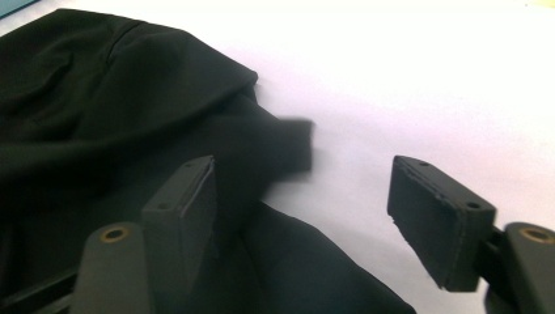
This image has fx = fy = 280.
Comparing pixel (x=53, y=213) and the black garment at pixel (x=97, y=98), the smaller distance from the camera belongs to pixel (x=53, y=213).
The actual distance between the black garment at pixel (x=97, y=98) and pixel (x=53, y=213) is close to 2.7 in.
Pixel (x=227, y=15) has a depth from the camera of 10.0 in.
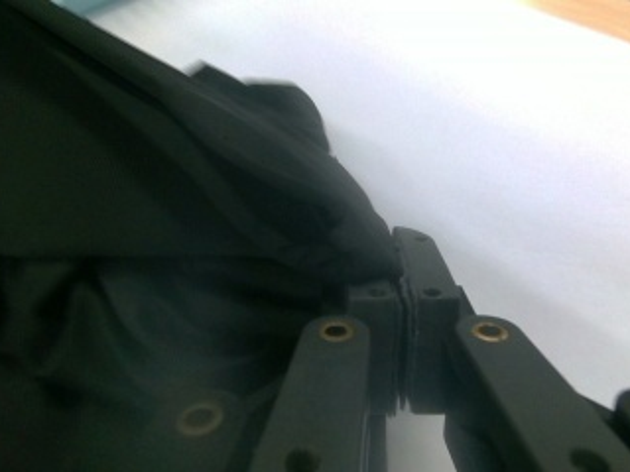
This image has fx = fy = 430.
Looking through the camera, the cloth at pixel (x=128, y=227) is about 6.3 in away.
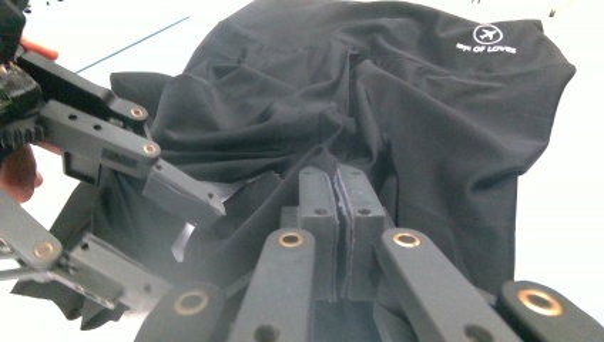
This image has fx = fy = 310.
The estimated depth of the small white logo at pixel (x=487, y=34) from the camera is 10.4 in.
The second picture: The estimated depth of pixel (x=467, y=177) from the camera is 8.9 in.
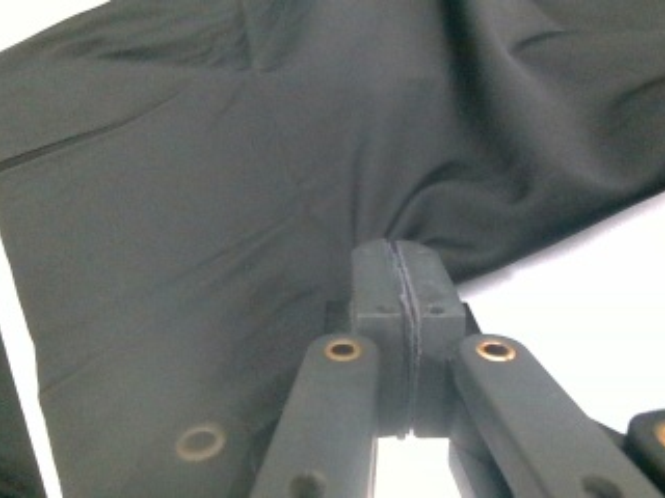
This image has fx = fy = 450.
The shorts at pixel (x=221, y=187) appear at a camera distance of 5.9 in.
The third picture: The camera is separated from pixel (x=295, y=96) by 8.9 in.
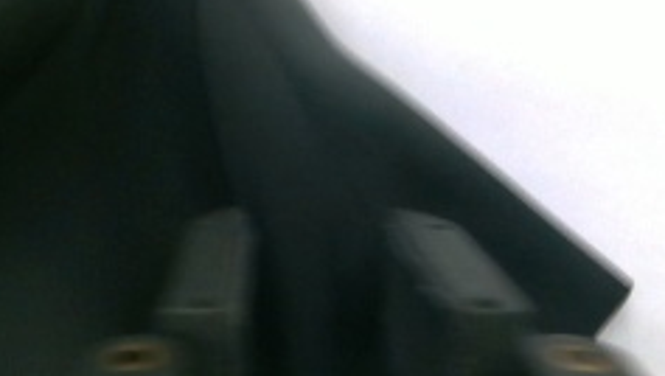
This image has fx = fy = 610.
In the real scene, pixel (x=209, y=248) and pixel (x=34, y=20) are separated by 4.5 in, point to point.
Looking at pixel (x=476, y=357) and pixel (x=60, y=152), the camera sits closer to pixel (x=476, y=357).
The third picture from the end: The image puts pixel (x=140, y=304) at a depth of 3.9 in.
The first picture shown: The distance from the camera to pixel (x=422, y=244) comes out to 3.2 in.
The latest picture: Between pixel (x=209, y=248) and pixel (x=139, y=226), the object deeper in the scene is pixel (x=139, y=226).
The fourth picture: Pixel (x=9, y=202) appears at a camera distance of 6.5 in.
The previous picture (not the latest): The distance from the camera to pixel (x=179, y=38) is 7.1 in.
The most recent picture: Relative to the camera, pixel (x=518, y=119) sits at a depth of 6.0 in.
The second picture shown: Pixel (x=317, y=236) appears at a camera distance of 4.4 in.
